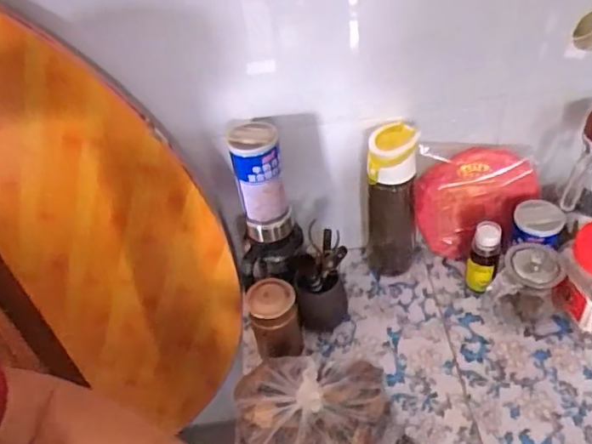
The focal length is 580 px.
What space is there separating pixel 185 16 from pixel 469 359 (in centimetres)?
58.7

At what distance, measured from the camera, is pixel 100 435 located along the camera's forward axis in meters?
0.375

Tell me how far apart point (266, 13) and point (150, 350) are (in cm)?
57.7

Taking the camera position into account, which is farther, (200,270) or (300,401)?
(200,270)

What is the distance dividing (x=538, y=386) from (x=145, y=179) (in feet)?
1.925

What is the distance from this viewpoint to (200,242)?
0.835 m

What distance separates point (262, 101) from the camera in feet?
2.547

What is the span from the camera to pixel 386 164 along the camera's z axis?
0.778m

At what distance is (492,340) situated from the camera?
2.672ft

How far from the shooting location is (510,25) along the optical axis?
74.5cm

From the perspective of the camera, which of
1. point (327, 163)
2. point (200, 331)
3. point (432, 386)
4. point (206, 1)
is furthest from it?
point (200, 331)

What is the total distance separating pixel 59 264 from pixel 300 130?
15.83 inches

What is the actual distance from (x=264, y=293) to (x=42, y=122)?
35.0cm

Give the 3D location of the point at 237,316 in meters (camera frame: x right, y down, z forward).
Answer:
(-0.098, 0.159, 0.967)

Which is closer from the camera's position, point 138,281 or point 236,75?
point 236,75

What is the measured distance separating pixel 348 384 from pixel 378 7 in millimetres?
476

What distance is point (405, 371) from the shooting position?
789 mm

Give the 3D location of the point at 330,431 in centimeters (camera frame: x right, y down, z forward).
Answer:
(4.2, 25.7, 70.7)

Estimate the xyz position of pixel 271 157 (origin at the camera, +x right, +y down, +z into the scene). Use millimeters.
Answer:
(-31, -82, 740)

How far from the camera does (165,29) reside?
713mm

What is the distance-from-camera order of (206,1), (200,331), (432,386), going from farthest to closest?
1. (200,331)
2. (432,386)
3. (206,1)

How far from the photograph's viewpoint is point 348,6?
71.7cm

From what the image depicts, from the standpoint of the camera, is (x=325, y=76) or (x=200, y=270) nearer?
(x=325, y=76)
